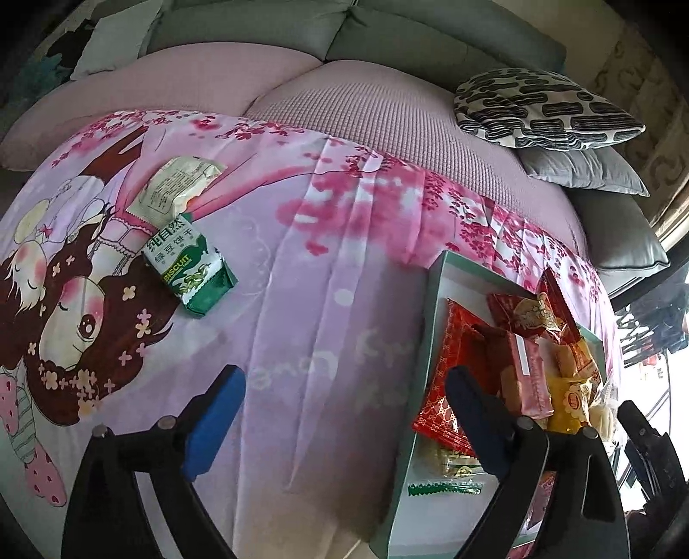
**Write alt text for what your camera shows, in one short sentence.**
Wrapped snacks lie on a cartoon-print cloth and in a box, with a sofa behind.

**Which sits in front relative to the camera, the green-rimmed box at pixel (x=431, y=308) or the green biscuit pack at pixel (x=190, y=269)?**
the green biscuit pack

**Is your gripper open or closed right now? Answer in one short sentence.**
My gripper is open, with its fingers wide apart.

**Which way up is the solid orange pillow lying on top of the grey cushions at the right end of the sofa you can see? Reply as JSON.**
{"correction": "The pillow on top of the grey cushions is not solid orange; it has a black-and-white pattern."}

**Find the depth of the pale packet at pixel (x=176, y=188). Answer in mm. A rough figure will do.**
roughly 181 millimetres

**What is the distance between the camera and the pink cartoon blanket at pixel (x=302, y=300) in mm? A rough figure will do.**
roughly 182 millimetres

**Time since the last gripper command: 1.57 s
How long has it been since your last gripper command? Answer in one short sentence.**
It has been 1.57 s since my last gripper command.

